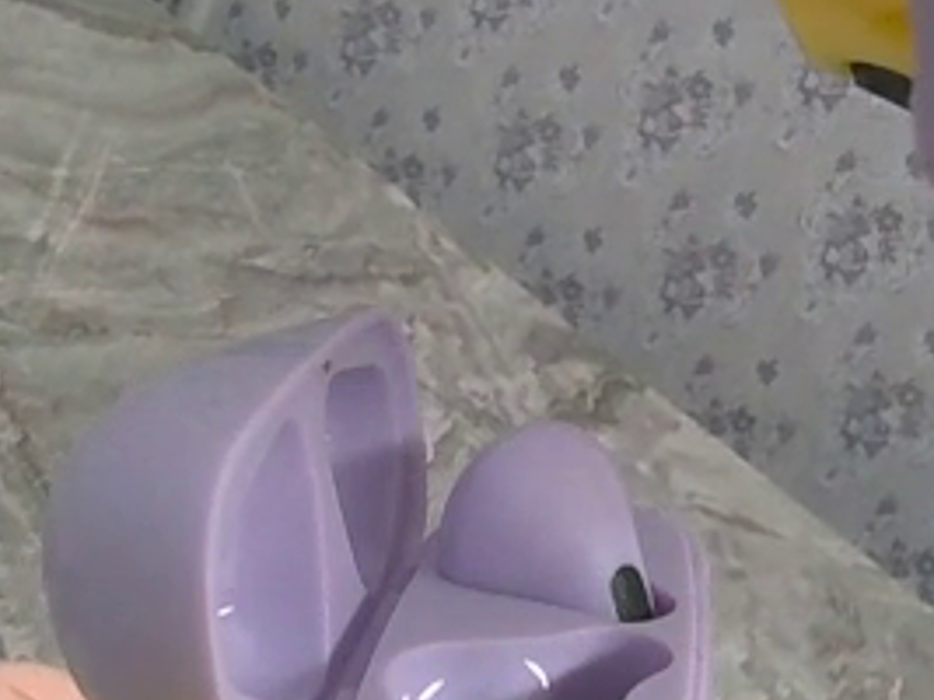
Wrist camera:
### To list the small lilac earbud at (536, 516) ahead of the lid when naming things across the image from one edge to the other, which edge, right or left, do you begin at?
right

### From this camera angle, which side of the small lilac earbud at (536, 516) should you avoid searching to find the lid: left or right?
right

